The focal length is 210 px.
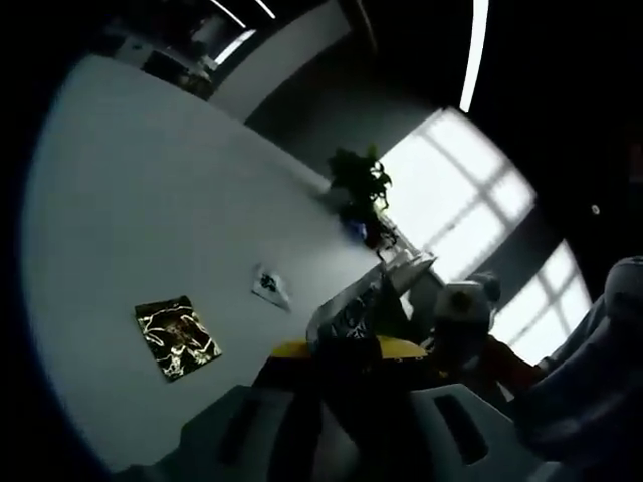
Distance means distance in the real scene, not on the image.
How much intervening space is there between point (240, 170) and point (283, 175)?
0.305m

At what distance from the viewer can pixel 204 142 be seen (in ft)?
1.316

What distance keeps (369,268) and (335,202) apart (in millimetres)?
490

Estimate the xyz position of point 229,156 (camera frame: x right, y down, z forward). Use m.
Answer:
(-0.300, -0.242, 0.472)

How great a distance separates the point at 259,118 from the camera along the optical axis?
2.657 meters

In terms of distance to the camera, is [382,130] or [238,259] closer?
[238,259]

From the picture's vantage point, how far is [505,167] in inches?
76.94

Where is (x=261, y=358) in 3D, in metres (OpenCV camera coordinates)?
(-0.081, 0.113, 0.183)

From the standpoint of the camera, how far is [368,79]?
7.708ft

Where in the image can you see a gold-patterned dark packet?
(180, 339)

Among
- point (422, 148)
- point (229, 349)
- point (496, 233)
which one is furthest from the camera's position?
point (422, 148)

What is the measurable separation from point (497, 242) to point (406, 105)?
207.5 centimetres

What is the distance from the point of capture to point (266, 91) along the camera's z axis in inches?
81.70

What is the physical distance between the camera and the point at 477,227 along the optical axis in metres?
2.111

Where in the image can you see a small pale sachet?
(272,289)

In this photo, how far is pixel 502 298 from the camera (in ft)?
6.448

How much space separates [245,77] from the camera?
169.7 cm

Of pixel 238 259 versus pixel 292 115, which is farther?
pixel 292 115

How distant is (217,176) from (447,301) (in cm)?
45.3
